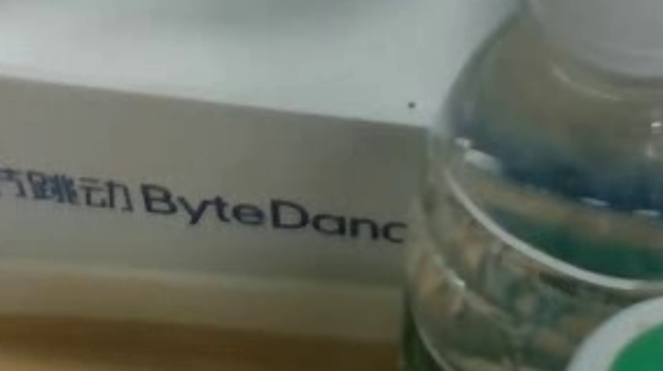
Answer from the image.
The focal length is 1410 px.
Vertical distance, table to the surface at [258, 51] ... 0 millimetres
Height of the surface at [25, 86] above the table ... 76 millimetres
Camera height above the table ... 319 millimetres
